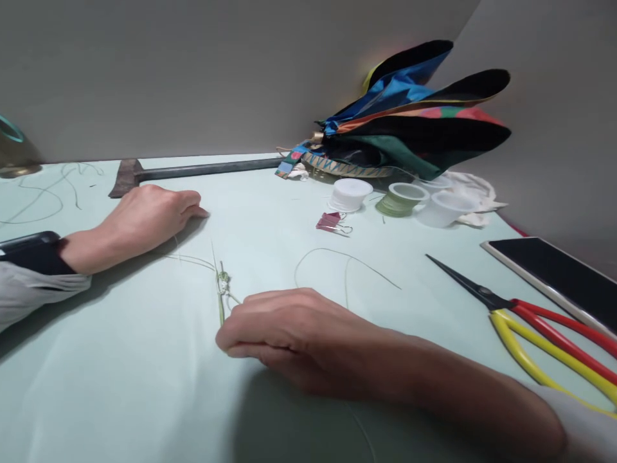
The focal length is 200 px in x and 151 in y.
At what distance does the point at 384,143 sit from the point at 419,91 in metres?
0.127

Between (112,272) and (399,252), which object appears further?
(399,252)

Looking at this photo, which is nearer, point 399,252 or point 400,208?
point 399,252

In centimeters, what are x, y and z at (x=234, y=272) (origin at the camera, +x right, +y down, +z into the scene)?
(-7.6, 5.5, 19.6)

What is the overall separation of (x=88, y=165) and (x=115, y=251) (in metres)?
0.337

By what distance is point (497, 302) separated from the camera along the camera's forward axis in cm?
24.1

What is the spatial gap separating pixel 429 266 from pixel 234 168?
0.333 metres

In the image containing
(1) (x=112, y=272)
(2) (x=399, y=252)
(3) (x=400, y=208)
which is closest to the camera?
(1) (x=112, y=272)

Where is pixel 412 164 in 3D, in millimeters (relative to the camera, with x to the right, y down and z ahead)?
(131, -117, 309)

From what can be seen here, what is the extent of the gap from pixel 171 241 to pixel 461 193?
0.437 meters

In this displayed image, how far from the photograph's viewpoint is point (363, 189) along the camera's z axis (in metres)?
0.287

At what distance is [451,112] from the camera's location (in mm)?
271

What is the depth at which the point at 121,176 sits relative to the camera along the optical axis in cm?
25.8

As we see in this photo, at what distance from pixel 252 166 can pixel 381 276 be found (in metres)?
0.303

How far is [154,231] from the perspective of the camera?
0.163m

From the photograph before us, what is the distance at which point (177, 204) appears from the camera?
0.177 meters

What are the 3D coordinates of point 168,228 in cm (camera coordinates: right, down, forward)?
(-13.9, -0.4, 17.7)

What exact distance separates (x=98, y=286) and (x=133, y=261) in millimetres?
41

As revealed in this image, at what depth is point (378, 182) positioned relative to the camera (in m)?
0.367

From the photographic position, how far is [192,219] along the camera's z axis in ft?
0.777

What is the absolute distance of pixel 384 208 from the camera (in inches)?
12.32

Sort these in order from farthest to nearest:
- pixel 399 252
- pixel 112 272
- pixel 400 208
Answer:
pixel 400 208 > pixel 399 252 > pixel 112 272
